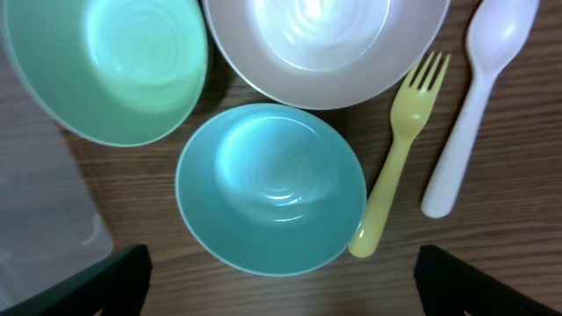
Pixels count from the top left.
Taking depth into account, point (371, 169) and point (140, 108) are 7 in apart.
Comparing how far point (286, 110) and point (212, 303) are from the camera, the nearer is point (286, 110).
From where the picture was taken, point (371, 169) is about 8 in away.
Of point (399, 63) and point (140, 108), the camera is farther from point (140, 108).
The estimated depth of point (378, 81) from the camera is 7 in.
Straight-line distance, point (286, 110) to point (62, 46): 6 in.
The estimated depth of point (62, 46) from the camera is 7 in.
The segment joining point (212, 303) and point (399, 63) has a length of 10 in.
